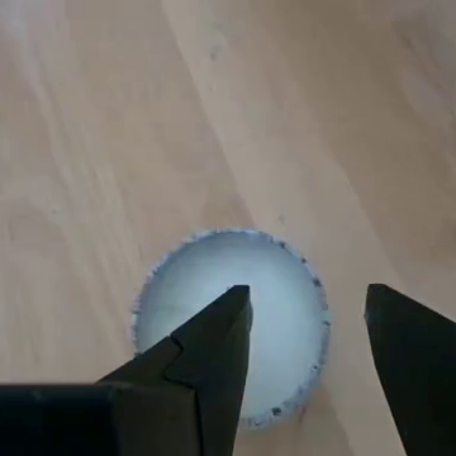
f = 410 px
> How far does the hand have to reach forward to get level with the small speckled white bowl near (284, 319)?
approx. 13 millimeters
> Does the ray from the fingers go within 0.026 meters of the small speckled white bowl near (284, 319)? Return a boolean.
true
